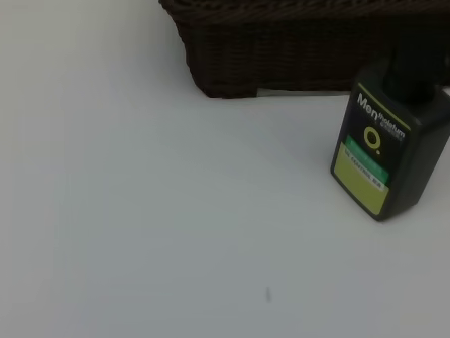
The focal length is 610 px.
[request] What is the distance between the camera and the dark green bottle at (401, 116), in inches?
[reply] 14.4 inches from the camera.
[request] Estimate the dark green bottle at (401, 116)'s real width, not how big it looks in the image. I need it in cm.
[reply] About 6.4 centimetres, judging by the image.
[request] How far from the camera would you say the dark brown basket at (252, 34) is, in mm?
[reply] Somewhere near 457 millimetres.
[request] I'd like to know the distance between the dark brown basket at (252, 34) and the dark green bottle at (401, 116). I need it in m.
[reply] Looks like 0.143 metres.
